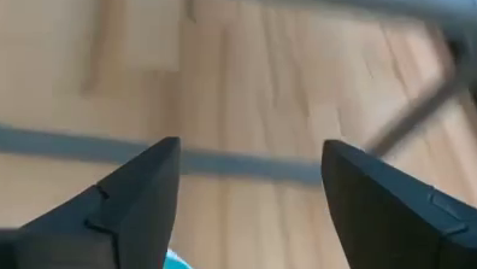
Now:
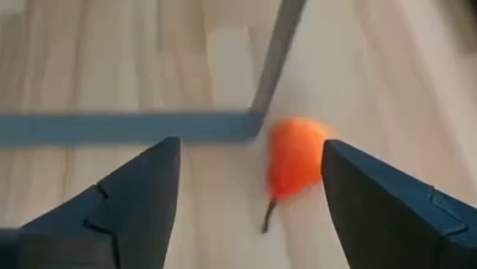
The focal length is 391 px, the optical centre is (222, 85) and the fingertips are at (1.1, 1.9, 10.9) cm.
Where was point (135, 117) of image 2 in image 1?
[266, 161]
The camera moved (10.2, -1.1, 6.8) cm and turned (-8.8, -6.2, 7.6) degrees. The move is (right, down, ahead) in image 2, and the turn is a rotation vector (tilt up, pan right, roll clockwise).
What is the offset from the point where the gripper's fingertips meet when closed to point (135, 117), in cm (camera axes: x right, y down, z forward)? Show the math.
In image 1: (266, 161)
Lens distortion: small
With the camera's turn undone = (266, 161) rotated by (8.8, 6.2, -7.6) degrees = (314, 92)
Parallax in x = 314 - 135 = 179 px
Pixels from centre = 314 - 222 = 92 px
Depth = (focal length * move right - pixels from centre * move ahead) / parallax = (391 * 10.2 - 92 * 6.8) / 179 = (3988.2 - 625.6) / 179 = 3362.6 / 179 = 18.8 cm
Right of the camera = (x - centre x) * depth / focal length = (135 - 222) * 18.8 / 391 = -4.2 cm
Down from the camera = (y - centre y) * depth / focal length = (117 - 85) * 18.8 / 391 = 1.5 cm
Offset = (right, down, depth) - fingertips = (-4.2, 1.5, 18.8) - (1.1, 1.9, 10.9) = (-5.3, -0.4, 7.9) cm
If I closed now, would that point be between the fingertips? no
